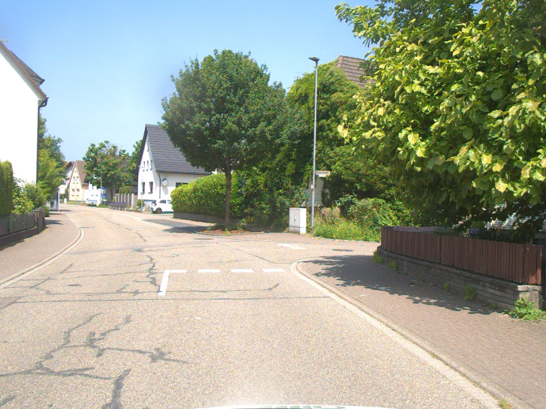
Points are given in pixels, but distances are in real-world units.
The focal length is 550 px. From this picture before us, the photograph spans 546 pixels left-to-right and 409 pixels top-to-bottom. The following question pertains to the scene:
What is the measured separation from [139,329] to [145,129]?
60.9 m

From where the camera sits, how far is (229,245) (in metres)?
19.1

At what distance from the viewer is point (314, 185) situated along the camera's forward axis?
2547cm

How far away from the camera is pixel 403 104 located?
9302mm

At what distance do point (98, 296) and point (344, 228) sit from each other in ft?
53.3

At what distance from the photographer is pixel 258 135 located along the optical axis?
2359cm

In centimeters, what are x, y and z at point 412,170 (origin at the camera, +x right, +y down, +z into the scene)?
(264, -61, 1049)

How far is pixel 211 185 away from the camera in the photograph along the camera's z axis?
36498 millimetres

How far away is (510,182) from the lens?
685 centimetres

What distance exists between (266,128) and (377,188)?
5.80 m

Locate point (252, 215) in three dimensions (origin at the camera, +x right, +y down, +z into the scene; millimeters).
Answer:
(-1238, 624, 33743)

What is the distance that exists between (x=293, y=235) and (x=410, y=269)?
44.4 ft

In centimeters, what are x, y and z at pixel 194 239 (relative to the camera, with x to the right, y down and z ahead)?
(-317, 133, 2216)

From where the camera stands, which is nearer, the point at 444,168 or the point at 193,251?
the point at 444,168

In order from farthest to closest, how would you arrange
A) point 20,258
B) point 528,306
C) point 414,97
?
1. point 20,258
2. point 414,97
3. point 528,306

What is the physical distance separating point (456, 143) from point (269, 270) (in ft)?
18.9

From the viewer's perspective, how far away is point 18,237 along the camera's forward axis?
19.5 metres

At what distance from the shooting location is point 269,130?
23.7 m

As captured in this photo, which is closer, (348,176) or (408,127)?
(408,127)

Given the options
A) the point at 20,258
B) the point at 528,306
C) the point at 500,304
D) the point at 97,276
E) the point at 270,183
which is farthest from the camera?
the point at 270,183

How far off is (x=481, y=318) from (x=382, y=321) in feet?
4.18

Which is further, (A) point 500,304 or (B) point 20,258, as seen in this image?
(B) point 20,258

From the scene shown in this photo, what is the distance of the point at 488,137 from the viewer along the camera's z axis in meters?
7.68
